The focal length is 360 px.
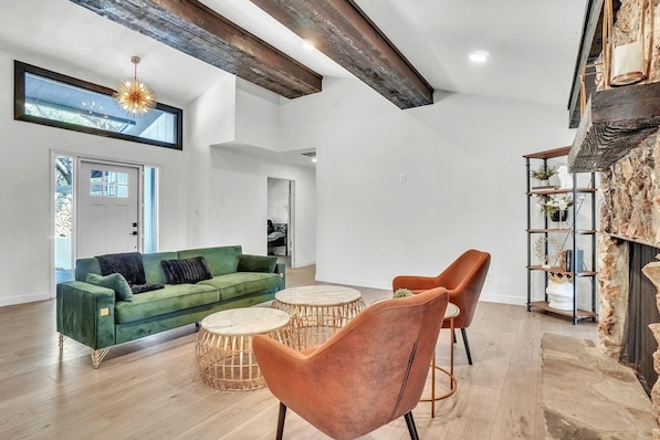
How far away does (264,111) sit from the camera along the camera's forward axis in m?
6.26

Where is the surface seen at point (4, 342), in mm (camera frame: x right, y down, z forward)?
(-3002, 1128, 3297)

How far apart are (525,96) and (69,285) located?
16.9ft

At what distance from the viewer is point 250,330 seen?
238 cm

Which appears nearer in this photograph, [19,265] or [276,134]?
[19,265]

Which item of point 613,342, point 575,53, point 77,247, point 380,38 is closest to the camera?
point 613,342

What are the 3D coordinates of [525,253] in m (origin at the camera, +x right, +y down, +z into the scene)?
(2.51, 0.43, 4.58)

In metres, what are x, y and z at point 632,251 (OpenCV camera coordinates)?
(1.87, 0.19, 2.21)

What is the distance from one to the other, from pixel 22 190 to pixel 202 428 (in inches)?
181

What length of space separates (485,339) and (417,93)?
3061 millimetres

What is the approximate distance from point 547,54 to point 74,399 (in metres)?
4.28

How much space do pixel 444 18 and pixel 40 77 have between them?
5282 mm

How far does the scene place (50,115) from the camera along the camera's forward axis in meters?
4.98

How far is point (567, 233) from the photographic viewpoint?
4320 millimetres

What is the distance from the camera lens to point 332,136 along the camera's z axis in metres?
6.09

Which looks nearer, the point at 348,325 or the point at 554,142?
the point at 348,325

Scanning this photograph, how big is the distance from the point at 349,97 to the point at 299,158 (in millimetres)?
1915

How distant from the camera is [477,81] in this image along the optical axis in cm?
421

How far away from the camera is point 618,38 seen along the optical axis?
6.97 feet

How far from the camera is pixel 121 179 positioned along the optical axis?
5907mm

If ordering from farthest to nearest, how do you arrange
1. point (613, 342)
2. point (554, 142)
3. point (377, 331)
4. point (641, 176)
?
point (554, 142) > point (613, 342) > point (641, 176) > point (377, 331)

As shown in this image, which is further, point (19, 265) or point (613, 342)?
point (19, 265)

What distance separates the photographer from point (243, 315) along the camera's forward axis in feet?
8.83
